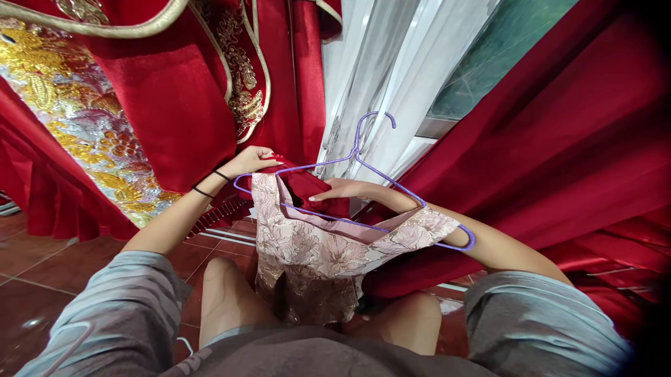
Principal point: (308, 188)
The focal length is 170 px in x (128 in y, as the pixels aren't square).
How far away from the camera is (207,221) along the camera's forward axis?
16.75 inches

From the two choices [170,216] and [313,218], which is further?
[313,218]

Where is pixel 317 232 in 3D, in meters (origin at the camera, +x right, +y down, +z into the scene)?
(0.020, 0.124, 0.351)

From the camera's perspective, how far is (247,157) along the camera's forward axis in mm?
313

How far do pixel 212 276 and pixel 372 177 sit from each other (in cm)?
68.1

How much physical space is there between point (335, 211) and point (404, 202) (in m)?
0.131

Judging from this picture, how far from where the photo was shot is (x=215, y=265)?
1.753 feet

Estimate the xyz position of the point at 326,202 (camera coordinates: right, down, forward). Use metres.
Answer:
(0.038, 0.037, 0.344)

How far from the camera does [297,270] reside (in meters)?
0.430

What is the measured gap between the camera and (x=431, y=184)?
0.462 meters

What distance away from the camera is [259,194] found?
31.7cm

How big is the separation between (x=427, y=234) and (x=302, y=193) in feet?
0.704

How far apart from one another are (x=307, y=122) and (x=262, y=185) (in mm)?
298

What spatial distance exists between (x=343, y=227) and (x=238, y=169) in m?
0.263

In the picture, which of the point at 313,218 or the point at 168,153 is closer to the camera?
the point at 168,153

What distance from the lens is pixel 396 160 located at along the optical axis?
0.555 m

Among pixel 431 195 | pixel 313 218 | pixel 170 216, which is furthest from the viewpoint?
pixel 431 195

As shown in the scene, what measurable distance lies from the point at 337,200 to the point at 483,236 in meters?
0.211

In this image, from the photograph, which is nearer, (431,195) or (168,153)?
(168,153)

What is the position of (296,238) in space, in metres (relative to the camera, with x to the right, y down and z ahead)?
(-0.025, 0.138, 0.344)

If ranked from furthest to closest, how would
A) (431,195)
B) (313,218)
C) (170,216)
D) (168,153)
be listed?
(431,195), (313,218), (170,216), (168,153)

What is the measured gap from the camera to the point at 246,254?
1045 mm

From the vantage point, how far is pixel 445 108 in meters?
0.554
